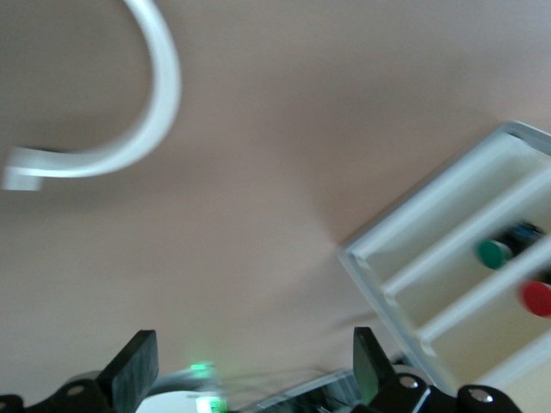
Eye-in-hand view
Q: how about the white curved strip, up or down from the gripper's centerline in the gripper cam?
A: Up
Q: How far left/right must the TCP travel to sit in line with the white curved strip, in centimetres?
A: Left: 18.1 centimeters
Q: How far is it, along the gripper's heading, from the fingertips to the white curved strip, in centimetres?
A: 9.8 centimeters
